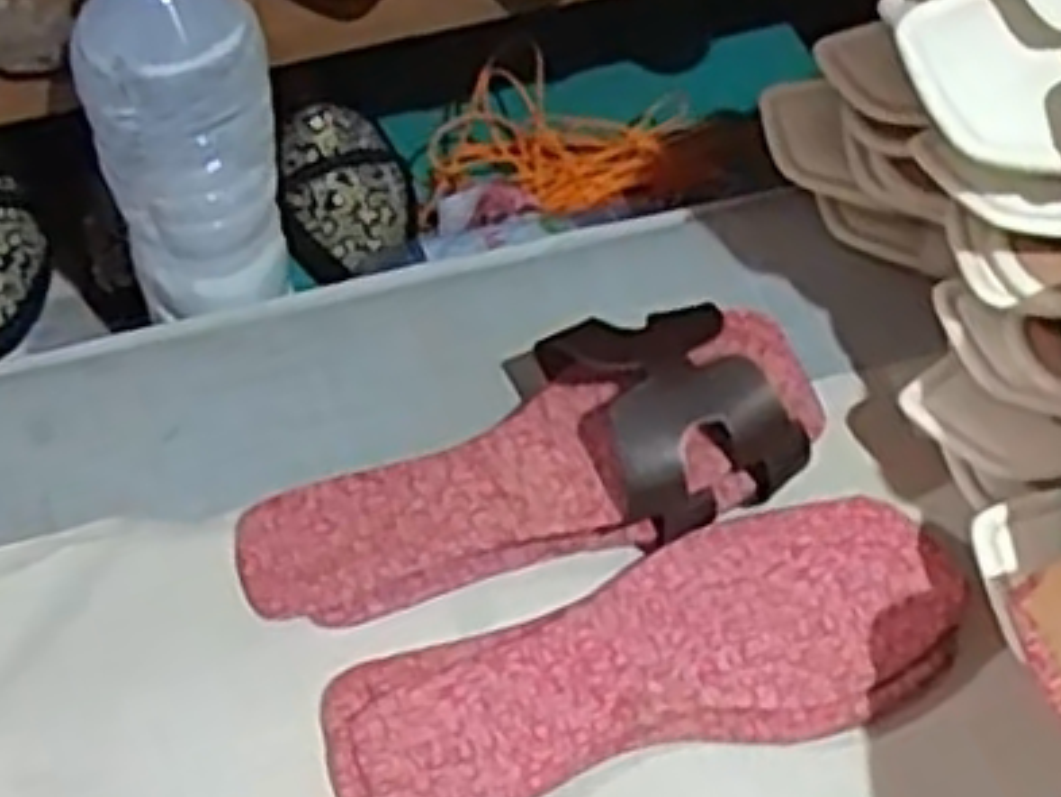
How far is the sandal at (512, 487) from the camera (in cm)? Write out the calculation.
Edge pixels: (236, 561), (803, 373)
Actual span ≈ 24.7 cm
Span in pixels = sqrt((803 - 236)^2 + (561 - 373)^2) = 597 px
Focal length ≈ 1540 px
Distance from the camera = focal length * actual span / span in pixels = 1540 * 24.7 / 597 = 63.7 cm
